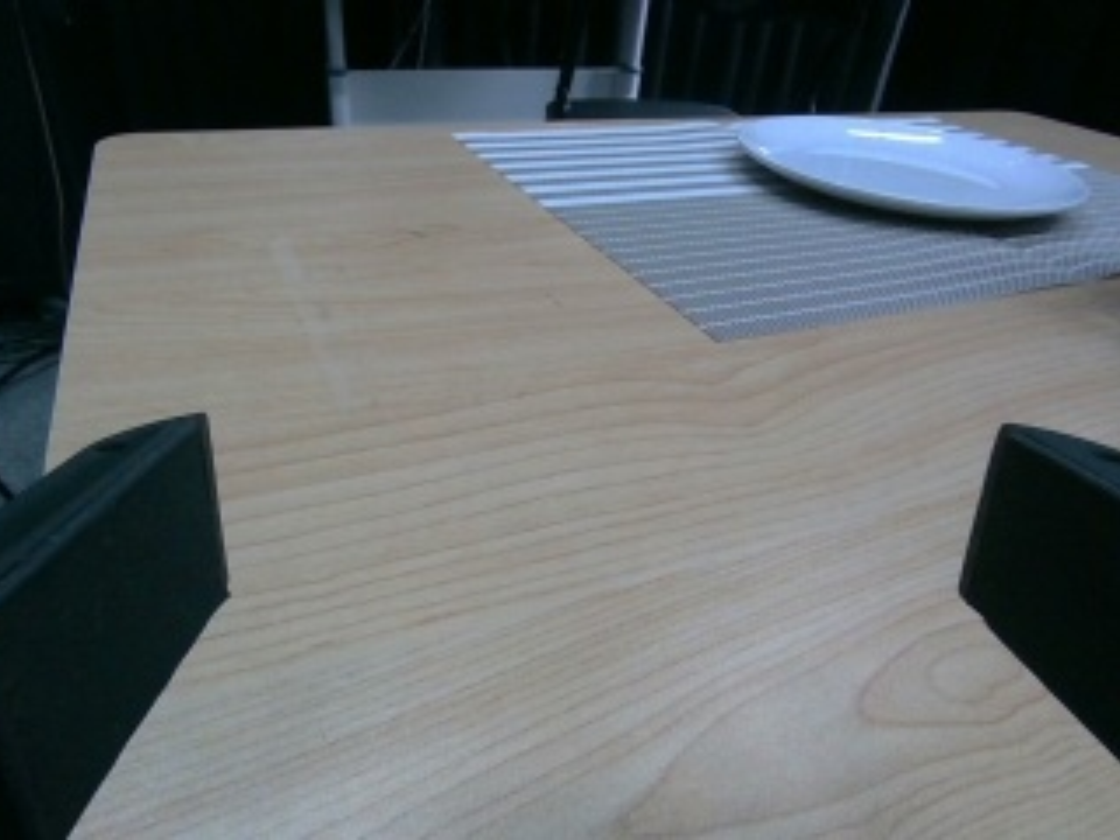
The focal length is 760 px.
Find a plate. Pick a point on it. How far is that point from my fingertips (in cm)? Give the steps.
Where the fingertips would meet: at (590, 464), depth ≈ 11.2 cm
Plate: at (894, 166), depth ≈ 49.8 cm
Ahead = object depth - fingertip depth = 49.8 - 11.2 = 38.6 cm
Right of the fingertips ≈ 23.8 cm
Down from the fingertips ≈ -17.4 cm
Distance = √(ahead² + right² + down²) = √(38.6² + 23.8² + (-17.4)²) = 48.6 cm
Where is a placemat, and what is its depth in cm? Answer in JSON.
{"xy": [771, 257], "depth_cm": 35.6}
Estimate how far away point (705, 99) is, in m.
2.191
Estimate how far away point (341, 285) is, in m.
0.302
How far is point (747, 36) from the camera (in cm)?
207.6
